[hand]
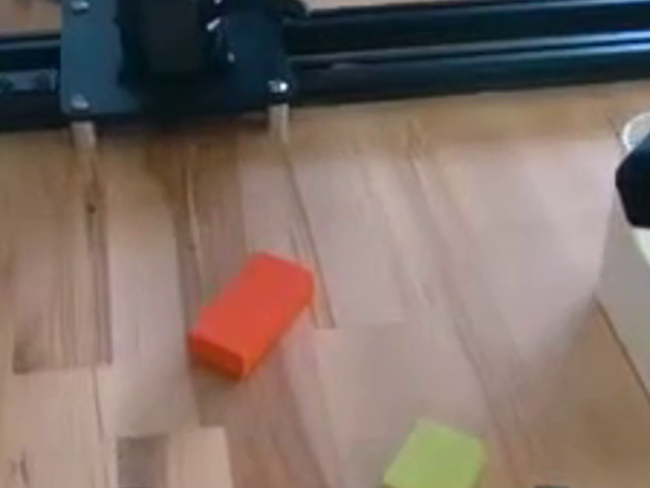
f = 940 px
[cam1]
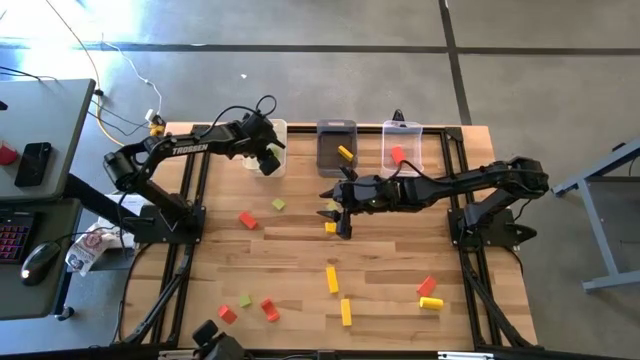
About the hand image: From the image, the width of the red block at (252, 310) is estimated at 4 cm.
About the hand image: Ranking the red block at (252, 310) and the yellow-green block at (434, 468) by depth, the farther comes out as the red block.
